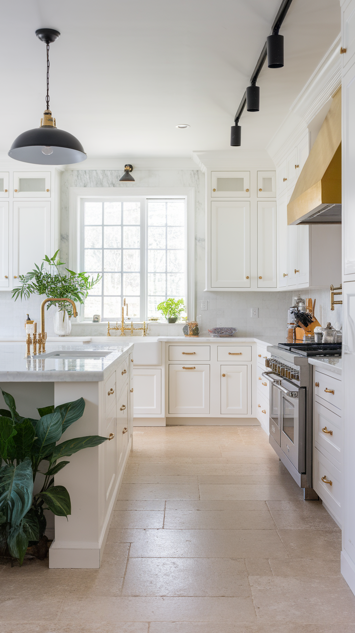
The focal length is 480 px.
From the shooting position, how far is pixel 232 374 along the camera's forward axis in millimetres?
4853

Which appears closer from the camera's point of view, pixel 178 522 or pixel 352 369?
pixel 352 369

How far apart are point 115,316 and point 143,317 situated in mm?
325

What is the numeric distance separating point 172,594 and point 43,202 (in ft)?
13.8

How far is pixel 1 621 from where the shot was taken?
70.5 inches

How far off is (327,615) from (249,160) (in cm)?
426

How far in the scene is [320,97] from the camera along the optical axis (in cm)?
340

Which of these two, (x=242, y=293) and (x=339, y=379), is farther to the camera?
(x=242, y=293)

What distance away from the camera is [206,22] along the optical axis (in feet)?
8.99

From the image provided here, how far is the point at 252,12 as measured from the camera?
2634 millimetres

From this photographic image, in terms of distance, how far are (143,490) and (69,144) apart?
7.06ft

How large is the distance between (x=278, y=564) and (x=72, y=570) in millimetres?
936

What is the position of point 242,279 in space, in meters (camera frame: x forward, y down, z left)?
(5.09, -0.39, -0.69)

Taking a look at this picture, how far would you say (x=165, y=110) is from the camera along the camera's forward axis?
13.0 ft

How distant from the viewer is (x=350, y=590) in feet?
6.57

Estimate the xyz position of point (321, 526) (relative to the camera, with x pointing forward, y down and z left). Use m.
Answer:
(2.61, 1.15, -0.79)

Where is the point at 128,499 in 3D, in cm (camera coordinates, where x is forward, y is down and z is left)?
(296, 113, 30)

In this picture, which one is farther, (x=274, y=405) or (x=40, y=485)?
(x=274, y=405)

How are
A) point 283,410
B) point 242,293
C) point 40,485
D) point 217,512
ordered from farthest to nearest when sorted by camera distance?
point 242,293, point 283,410, point 217,512, point 40,485

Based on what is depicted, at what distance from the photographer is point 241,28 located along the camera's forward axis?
9.17 feet

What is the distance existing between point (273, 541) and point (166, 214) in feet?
13.0

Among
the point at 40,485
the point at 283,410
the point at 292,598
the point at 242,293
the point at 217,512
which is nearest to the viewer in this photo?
the point at 292,598

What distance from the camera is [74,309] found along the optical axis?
286cm
